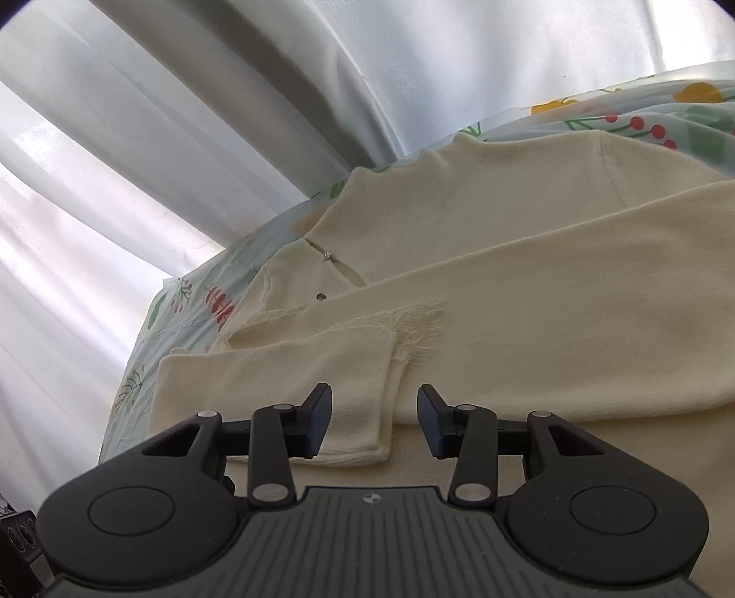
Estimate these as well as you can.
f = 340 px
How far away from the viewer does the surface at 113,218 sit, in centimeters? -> 46.5
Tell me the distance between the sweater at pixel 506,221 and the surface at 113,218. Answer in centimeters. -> 61.5
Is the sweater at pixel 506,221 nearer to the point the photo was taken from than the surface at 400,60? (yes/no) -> Yes
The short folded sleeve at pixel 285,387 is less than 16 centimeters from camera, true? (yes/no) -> No
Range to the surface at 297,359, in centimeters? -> 22.7
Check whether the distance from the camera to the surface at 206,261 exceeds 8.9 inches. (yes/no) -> Yes
